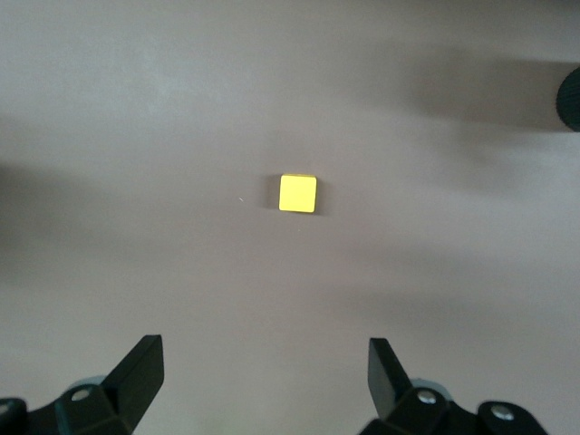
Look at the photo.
In the wrist camera's image, what's the vertical gap between the yellow block at 296,188 and the gripper's pointing direction?
[A] 2.5 inches up
[B] 2.5 inches down
Answer: [A]
After going 6 inches forward, am I still short of the yellow block at 296,188?
[A] No
[B] Yes
Answer: [B]
how much to nudge the hand left or right for the yellow block at 296,188
[A] 0.8 inches to the right
[B] 0.8 inches to the left
Answer: [A]
